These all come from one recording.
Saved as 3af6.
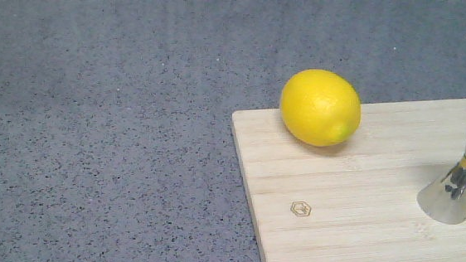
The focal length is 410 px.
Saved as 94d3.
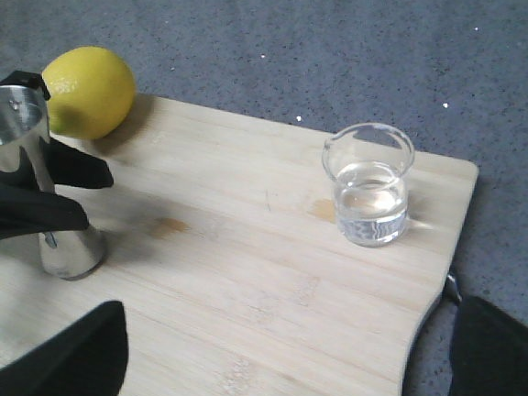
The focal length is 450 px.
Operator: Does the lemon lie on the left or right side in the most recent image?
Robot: left
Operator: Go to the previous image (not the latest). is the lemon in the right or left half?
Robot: right
